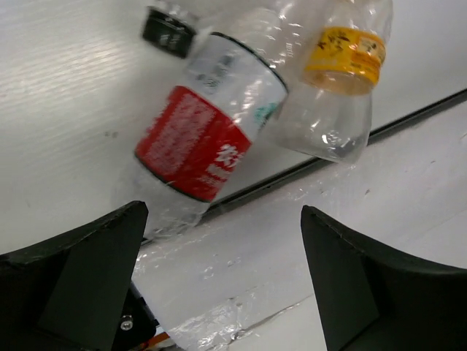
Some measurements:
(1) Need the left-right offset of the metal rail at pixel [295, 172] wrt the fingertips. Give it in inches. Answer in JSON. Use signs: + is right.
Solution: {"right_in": 2.4}
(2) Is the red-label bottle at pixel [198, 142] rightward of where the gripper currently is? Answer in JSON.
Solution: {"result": false}
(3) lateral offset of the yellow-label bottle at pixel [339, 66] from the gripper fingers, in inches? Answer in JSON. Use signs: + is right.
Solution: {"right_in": 2.9}
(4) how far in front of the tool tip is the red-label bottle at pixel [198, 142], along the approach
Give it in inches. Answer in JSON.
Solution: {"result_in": 1.4}
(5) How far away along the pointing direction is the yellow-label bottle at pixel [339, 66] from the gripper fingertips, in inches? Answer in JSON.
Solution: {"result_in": 3.7}
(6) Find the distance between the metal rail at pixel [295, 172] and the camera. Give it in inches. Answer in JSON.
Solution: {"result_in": 10.2}
